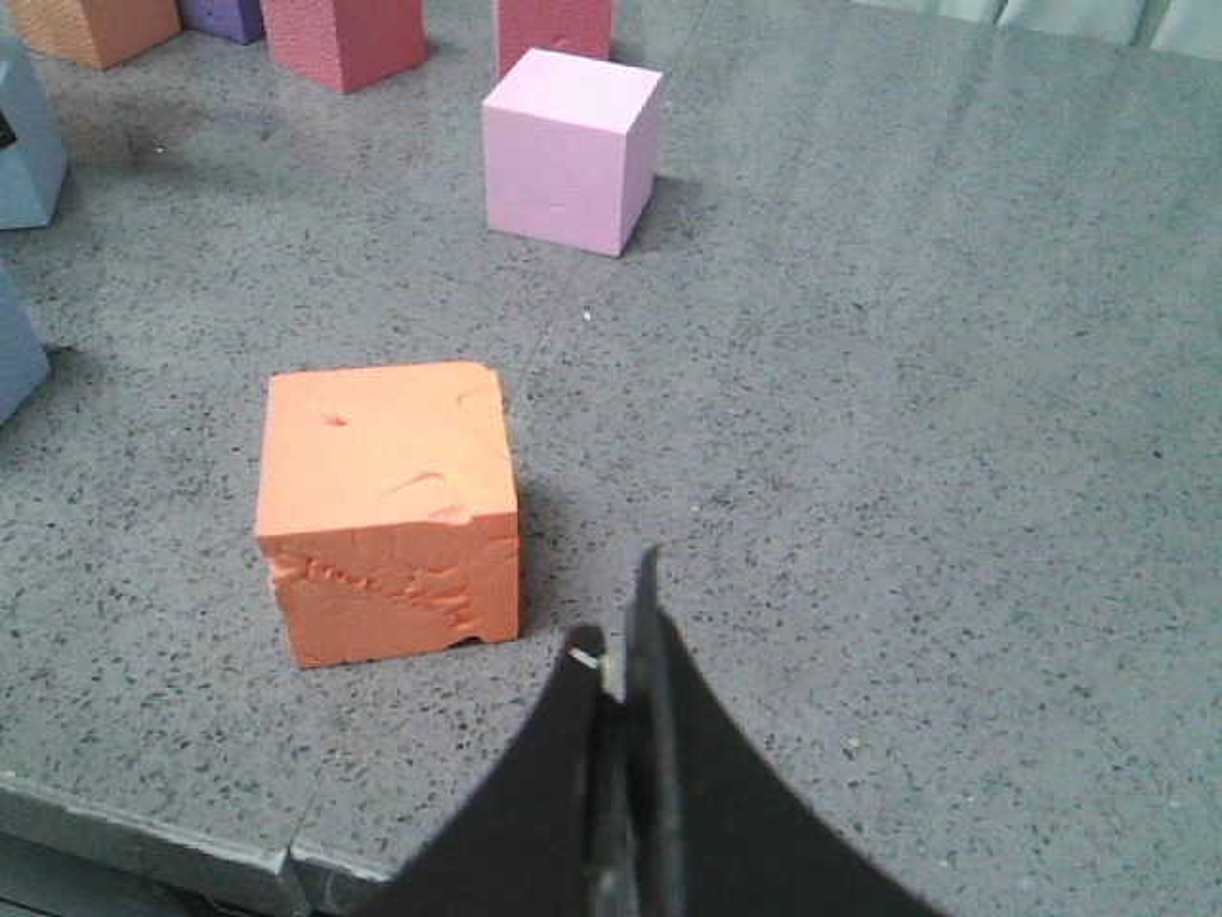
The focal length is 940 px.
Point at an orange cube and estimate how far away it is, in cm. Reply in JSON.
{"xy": [392, 509], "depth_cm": 23.4}
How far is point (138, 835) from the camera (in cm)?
23.7
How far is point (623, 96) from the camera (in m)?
0.403
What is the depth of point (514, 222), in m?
0.426
